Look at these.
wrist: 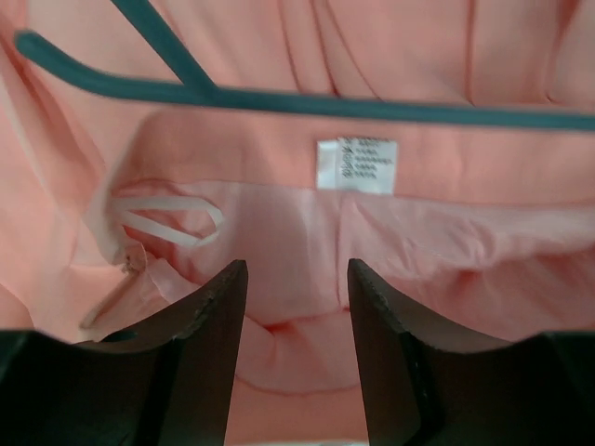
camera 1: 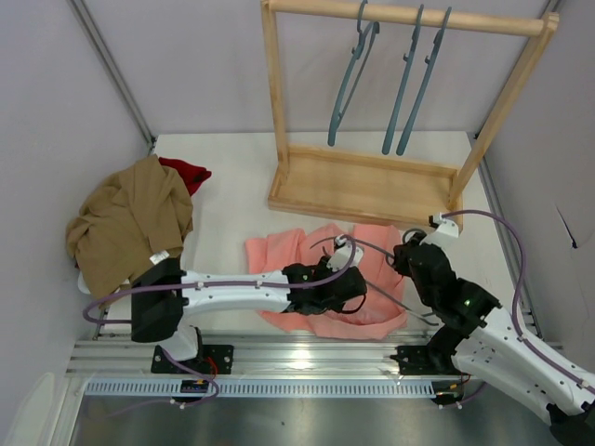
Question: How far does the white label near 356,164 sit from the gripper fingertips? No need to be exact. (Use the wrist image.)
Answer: around 0.08 metres

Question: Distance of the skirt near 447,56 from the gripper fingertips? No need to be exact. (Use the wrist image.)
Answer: around 0.14 metres

